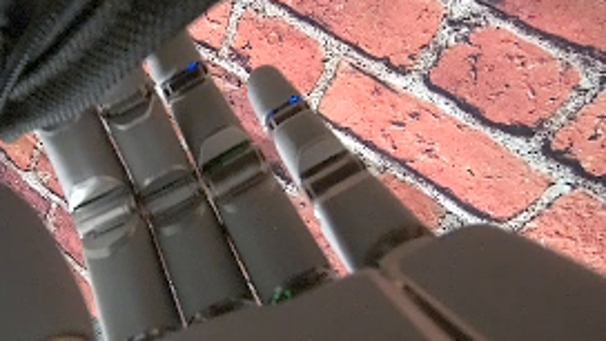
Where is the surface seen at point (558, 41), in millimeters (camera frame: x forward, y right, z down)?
(407, 163, -80)

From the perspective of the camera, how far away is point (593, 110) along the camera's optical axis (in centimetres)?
42.1

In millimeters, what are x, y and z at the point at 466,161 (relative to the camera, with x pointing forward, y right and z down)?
(463, 124, -6)

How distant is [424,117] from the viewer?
1.496ft

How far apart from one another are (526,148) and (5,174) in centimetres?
61.1

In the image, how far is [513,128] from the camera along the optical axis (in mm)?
440

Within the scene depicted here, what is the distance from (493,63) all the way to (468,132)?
0.174ft

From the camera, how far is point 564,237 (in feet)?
1.53

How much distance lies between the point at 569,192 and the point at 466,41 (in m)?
0.13

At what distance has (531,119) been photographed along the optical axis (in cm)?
43.4

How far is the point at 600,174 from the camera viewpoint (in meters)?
0.44

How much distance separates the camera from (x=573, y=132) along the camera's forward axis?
1.414ft

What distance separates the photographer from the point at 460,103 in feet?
1.46

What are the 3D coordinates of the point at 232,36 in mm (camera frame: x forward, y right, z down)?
(471, -69, -115)

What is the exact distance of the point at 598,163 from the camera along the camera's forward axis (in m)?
0.44
